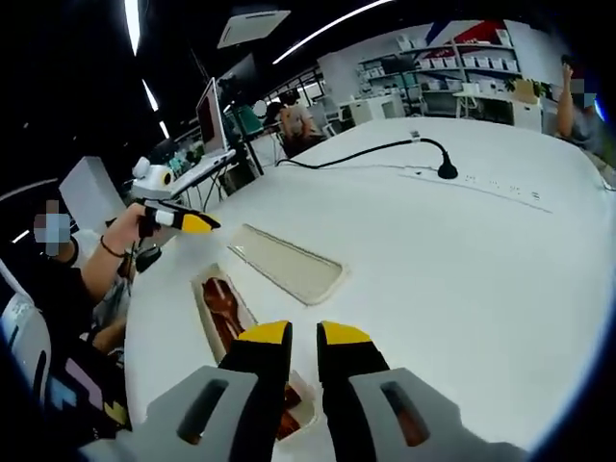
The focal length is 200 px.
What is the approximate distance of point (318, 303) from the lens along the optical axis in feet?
0.60

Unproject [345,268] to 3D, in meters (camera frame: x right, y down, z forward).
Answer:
(0.041, 0.038, 0.205)

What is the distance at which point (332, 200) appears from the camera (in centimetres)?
33.6

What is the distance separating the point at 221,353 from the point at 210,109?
2.149ft

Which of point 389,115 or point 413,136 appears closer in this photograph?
point 413,136

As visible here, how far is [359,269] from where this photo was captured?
0.655ft

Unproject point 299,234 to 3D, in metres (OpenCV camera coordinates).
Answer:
(-0.008, 0.005, 0.290)

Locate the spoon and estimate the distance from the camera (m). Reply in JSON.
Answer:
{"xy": [223, 298], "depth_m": 0.209}

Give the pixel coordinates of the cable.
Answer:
(385, 146)

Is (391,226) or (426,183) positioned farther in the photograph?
(426,183)

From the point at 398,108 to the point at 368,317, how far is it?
4.04 metres

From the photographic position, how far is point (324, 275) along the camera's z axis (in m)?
0.21

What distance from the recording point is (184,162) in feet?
10.91

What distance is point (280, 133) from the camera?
2.01 metres

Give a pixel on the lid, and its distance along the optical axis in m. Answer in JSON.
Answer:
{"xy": [289, 265], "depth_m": 0.243}

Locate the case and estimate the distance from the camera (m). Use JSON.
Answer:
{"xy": [200, 306], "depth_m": 0.232}

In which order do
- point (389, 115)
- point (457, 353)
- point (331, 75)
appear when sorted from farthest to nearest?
point (331, 75)
point (389, 115)
point (457, 353)

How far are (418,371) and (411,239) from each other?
0.466 feet

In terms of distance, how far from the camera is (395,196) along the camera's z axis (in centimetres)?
28.0

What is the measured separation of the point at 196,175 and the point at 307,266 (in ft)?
1.45

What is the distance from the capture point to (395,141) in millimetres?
495
